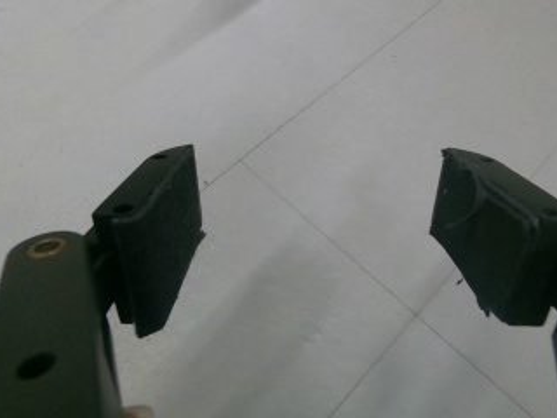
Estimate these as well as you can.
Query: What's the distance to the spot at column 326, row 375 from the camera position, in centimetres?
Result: 12.1 centimetres
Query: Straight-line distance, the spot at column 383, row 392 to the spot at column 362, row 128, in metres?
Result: 0.106 metres
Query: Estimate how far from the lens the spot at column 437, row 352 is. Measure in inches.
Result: 4.8 inches
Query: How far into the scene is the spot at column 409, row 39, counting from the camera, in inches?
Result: 7.5 inches
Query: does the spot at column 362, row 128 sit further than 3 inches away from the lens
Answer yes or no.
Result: yes
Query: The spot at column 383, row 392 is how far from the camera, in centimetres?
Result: 11.7 centimetres
